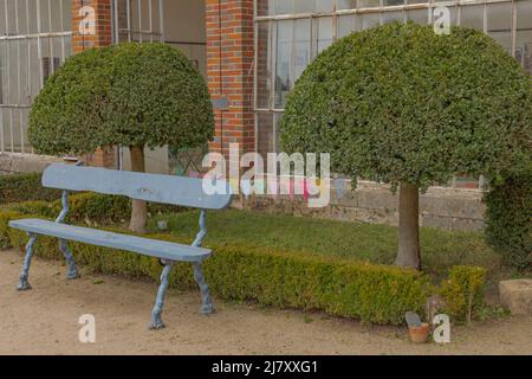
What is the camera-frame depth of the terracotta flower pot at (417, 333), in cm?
475.2
